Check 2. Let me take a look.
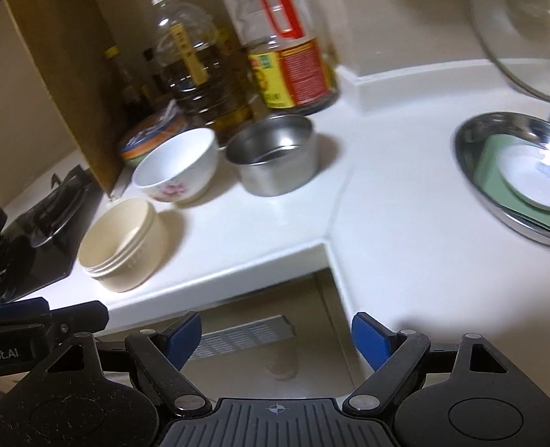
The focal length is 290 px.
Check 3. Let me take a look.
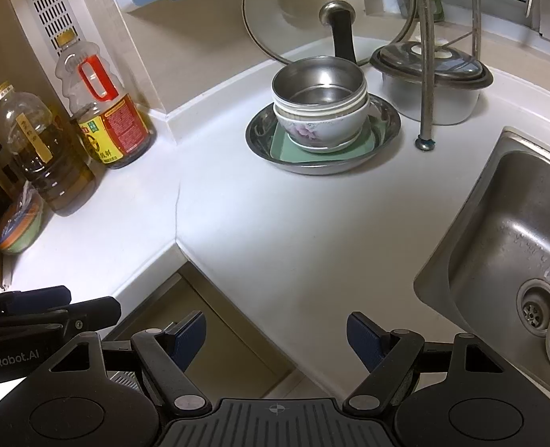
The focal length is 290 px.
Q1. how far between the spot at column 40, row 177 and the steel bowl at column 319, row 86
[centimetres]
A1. 46.5

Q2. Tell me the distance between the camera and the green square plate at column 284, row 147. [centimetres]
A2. 39.8

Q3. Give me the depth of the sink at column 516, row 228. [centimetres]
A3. 41.8

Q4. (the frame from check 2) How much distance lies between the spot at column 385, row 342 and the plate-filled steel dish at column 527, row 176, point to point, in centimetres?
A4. 27.4

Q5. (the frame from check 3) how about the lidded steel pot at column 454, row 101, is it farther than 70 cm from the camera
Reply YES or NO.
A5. NO.

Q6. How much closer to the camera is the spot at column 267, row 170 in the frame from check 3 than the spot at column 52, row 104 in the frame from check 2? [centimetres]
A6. 22.8

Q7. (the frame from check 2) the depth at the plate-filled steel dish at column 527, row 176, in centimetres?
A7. 22.4

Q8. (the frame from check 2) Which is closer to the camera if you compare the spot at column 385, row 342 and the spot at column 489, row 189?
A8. spot at column 385, row 342

